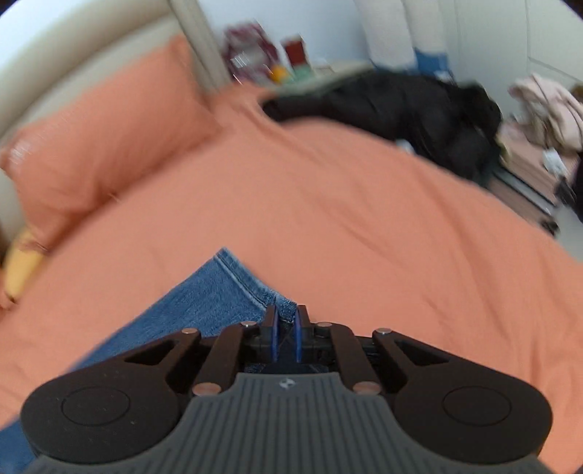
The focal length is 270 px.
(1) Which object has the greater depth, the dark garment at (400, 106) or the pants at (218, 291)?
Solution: The dark garment
